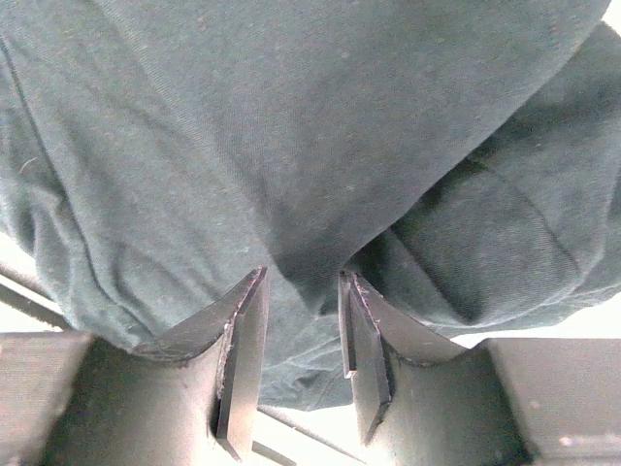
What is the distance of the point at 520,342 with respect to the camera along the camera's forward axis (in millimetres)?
34

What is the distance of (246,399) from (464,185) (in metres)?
0.110

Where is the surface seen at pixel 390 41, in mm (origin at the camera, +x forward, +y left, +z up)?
(120, -25, 61)

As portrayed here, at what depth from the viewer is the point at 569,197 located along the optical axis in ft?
0.445

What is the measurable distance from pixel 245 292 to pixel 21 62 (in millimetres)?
152

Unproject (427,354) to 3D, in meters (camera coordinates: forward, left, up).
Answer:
(0.067, -0.020, -0.022)

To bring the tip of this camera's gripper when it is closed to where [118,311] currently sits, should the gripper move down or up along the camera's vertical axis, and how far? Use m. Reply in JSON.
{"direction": "down", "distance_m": 0.030}

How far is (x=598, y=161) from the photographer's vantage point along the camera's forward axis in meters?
0.136

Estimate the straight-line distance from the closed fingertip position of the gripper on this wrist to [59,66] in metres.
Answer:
0.144

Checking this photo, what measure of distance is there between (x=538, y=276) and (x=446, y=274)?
0.031 m

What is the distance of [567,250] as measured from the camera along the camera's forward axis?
0.440 ft

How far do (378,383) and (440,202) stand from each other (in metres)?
0.097

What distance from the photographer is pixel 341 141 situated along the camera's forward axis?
0.137m

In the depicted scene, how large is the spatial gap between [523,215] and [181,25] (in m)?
0.134

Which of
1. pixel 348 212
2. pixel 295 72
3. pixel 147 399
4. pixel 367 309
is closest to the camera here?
pixel 147 399

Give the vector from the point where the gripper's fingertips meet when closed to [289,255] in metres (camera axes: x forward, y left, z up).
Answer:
(0.011, 0.007, 0.008)

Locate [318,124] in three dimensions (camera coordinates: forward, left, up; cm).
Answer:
(13.5, -0.2, 3.8)

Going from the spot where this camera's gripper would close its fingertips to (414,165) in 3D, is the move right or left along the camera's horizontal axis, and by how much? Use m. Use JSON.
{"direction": "right", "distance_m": 0.040}

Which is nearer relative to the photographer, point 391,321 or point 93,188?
point 391,321

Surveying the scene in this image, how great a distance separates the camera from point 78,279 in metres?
0.216

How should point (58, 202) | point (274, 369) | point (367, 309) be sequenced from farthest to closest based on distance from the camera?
point (274, 369) > point (58, 202) > point (367, 309)

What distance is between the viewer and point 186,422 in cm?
6.0

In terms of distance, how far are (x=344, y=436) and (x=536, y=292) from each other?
0.228 meters

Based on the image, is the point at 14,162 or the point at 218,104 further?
the point at 14,162

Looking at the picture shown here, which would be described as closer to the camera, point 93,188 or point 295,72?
point 295,72

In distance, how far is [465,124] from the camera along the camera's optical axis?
13.0 cm

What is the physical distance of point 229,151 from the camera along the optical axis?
14.3 centimetres
